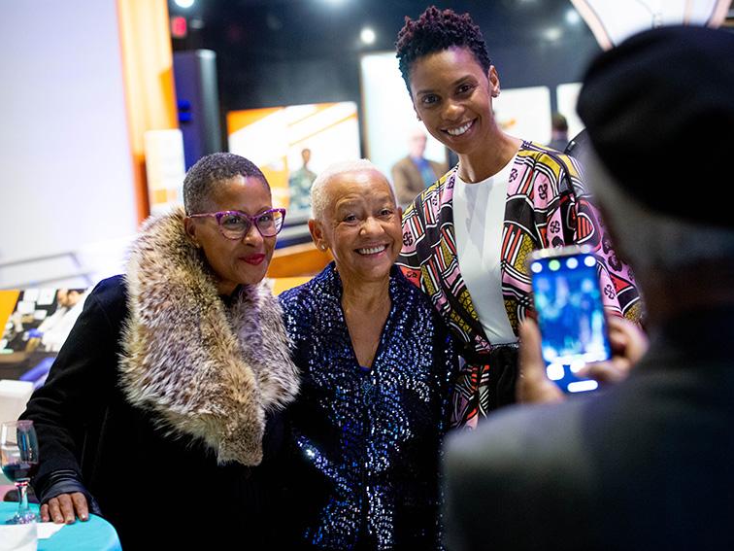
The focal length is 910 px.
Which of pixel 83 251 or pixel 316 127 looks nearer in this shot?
pixel 83 251

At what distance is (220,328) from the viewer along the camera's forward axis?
7.25 feet

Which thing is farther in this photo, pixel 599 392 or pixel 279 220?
pixel 279 220

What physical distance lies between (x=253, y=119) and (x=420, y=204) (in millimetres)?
7622

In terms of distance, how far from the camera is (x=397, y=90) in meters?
9.36

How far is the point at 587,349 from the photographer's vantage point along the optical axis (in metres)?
1.20

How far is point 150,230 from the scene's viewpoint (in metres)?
2.29

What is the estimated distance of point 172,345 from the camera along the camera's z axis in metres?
2.15

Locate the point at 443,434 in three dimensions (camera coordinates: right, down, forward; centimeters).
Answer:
(19, 40, 228)

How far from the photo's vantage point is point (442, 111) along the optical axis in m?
2.35

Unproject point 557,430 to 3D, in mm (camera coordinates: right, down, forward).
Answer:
(153, 124, 733)

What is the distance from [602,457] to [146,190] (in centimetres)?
772

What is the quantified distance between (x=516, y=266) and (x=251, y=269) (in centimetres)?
65

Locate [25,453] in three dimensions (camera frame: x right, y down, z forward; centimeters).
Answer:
(-76, 40, 205)

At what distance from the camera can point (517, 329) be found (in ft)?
7.47

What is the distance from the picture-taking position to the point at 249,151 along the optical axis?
9713mm

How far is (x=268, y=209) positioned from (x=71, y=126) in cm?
595

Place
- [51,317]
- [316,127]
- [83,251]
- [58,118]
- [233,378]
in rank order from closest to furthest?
[233,378]
[51,317]
[83,251]
[58,118]
[316,127]

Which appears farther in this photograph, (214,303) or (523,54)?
(523,54)

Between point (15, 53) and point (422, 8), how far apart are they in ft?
12.9

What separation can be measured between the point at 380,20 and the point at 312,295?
7.67 metres

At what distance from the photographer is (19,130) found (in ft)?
25.3

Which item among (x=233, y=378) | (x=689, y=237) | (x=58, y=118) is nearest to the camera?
(x=689, y=237)
